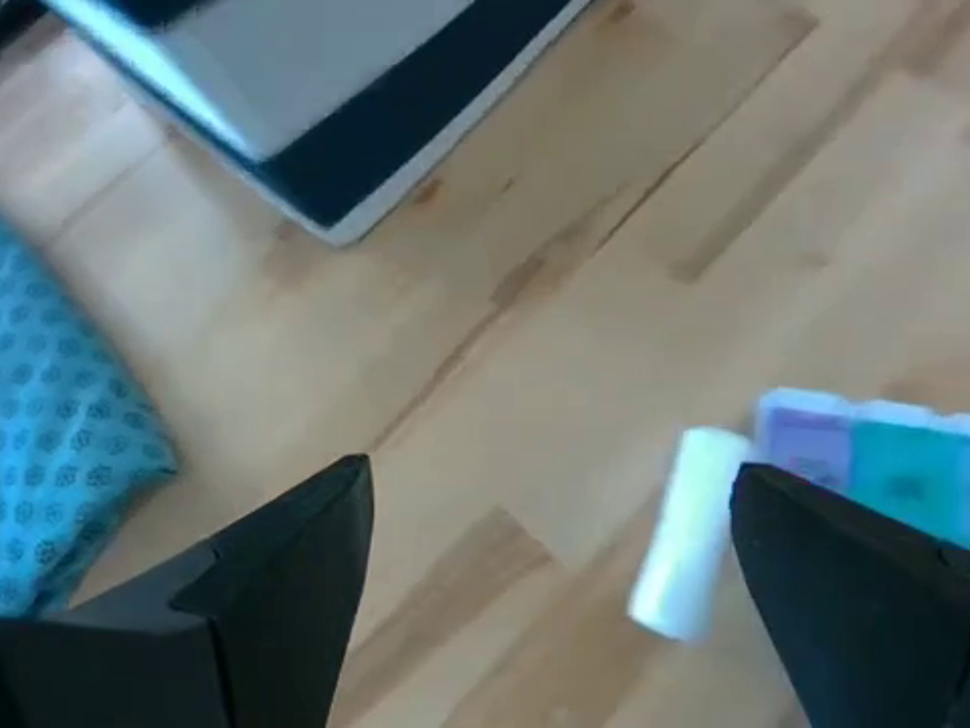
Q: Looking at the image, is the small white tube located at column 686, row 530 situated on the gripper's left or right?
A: right
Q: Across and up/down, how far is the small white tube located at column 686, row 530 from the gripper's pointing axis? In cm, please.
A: right by 6.5 / down by 9.1
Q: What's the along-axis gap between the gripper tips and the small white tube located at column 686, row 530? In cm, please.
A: 12.3
